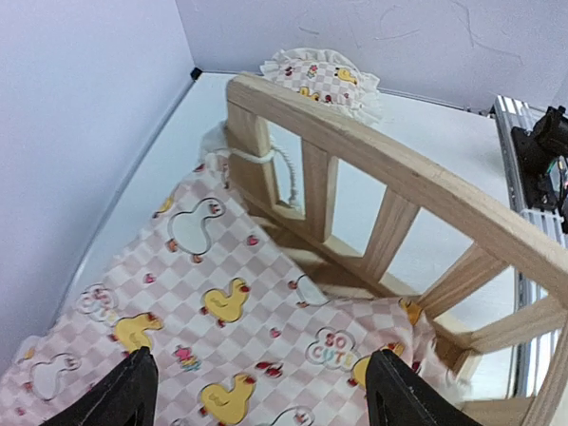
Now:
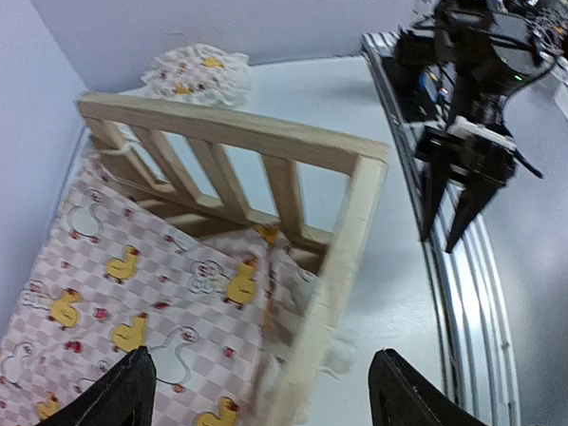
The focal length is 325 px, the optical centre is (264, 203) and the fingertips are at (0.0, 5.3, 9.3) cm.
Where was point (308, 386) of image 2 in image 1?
out of view
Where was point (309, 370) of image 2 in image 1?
out of view
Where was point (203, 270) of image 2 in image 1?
[332, 339]
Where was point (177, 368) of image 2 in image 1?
out of view
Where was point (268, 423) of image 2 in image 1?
out of view
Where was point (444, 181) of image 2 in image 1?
out of view
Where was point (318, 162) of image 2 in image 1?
[541, 279]
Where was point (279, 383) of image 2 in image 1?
out of view
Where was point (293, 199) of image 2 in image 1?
[470, 292]
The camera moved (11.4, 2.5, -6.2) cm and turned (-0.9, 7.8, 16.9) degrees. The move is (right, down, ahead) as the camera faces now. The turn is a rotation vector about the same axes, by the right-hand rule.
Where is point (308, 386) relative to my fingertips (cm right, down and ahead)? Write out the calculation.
In image 1: out of view, so can't triangulate
Estimated depth ≈ 14.4 cm
Right of the camera ≈ 2.2 cm
Down from the camera ≈ 9.2 cm
From the fingertips = (right, down, depth) − fingertips = (2.2, 9.2, 14.4) − (0.0, 5.3, 9.3) = (2.2, 3.9, 5.1) cm
Between the fingers? no
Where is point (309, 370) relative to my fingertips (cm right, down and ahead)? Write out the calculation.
In image 1: out of view, so can't triangulate
Estimated depth ≈ 14.8 cm
Right of the camera ≈ 2.3 cm
Down from the camera ≈ 8.4 cm
From the fingertips = (right, down, depth) − fingertips = (2.3, 8.4, 14.8) − (0.0, 5.3, 9.3) = (2.3, 3.1, 5.5) cm
Between the fingers? no
